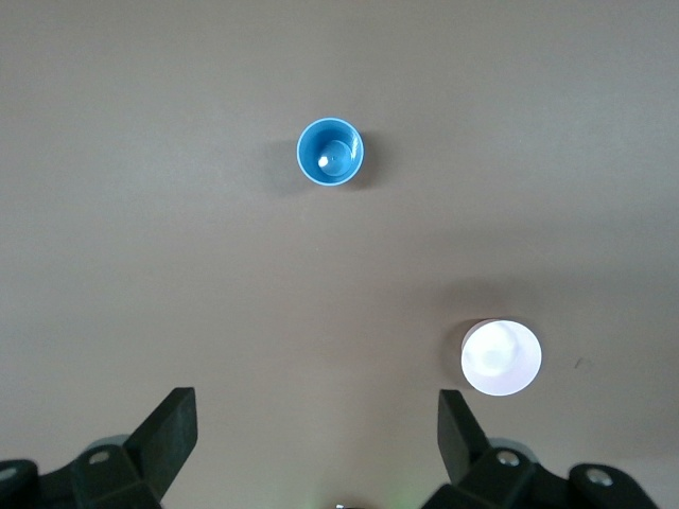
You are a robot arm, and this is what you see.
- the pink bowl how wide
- 12.1 cm
